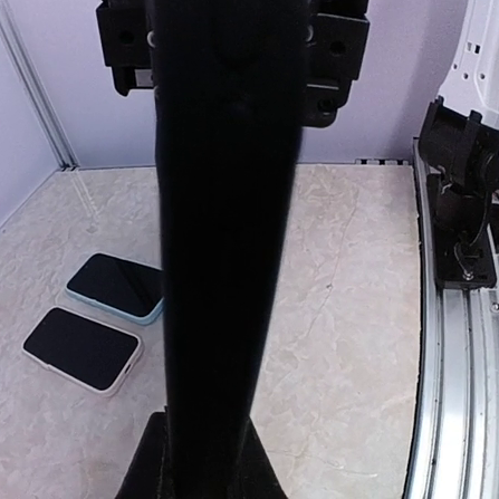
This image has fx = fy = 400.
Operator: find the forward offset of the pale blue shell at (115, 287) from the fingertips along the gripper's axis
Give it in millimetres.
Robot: It's 335 millimetres.
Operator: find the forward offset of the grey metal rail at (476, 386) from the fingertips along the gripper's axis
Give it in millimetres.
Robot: It's 110 millimetres.
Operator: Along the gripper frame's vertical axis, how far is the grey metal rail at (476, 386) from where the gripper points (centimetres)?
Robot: Move 14.6 centimetres down.
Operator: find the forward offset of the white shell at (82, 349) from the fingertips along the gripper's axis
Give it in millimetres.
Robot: It's 249 millimetres.
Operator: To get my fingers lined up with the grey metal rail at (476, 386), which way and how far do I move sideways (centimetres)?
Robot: 24.2 centimetres right, more or less.
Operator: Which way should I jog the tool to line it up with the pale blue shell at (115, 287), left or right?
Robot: Confirmed: left.
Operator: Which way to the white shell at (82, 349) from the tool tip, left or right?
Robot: Left, that's it.
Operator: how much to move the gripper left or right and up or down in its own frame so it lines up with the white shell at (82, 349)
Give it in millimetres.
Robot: Move the gripper 121 millimetres left and 210 millimetres down.
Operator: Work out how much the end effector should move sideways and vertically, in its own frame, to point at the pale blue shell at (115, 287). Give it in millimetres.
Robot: It's 93 millimetres left and 183 millimetres down.
